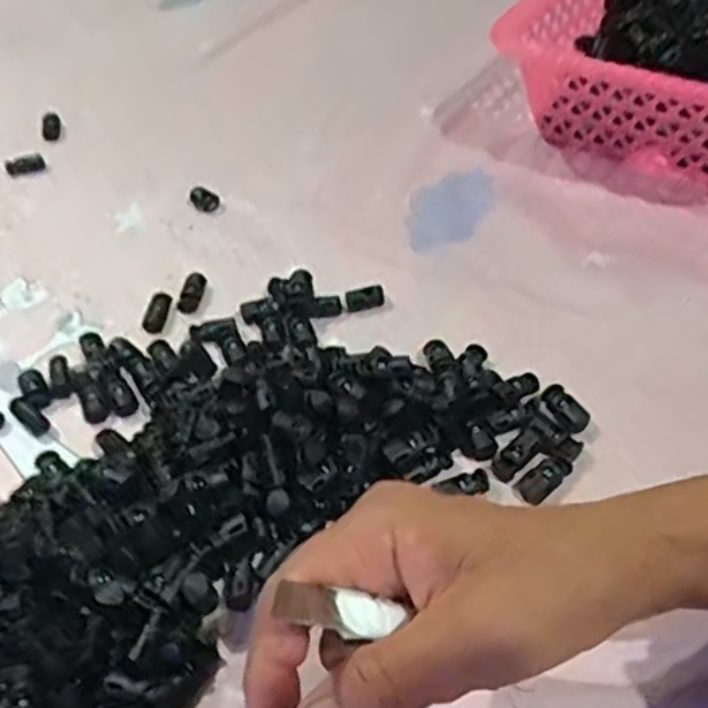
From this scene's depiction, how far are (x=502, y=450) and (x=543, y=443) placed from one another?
0.065ft

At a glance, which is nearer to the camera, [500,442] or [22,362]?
[500,442]

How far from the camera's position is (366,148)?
602 millimetres

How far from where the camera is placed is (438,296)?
19.53 inches

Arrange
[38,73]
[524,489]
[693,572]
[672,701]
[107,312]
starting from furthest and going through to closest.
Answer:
[38,73], [107,312], [524,489], [672,701], [693,572]

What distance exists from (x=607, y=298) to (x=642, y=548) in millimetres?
228

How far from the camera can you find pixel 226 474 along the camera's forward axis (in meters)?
0.39

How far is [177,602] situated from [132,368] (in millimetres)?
166

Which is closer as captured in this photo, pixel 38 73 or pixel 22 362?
pixel 22 362

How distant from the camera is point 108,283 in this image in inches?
21.42

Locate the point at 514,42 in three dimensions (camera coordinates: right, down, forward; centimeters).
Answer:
(10.1, -19.1, 53.6)

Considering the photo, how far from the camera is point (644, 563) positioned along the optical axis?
248mm

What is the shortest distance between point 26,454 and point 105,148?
0.949 feet

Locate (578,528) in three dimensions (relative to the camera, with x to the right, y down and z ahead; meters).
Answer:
(0.070, 0.055, 0.253)

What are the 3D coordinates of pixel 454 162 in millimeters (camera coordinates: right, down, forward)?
(68, -127, 571)

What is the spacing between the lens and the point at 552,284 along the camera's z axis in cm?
47.2

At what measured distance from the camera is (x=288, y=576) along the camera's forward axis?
0.25 metres

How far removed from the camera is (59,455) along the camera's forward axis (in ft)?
1.45

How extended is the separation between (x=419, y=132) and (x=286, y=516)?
12.74 inches

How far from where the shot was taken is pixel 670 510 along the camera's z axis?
26.2 centimetres

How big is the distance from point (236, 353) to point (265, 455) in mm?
96

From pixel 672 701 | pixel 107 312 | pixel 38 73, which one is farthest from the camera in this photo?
pixel 38 73

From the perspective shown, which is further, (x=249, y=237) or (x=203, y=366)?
(x=249, y=237)
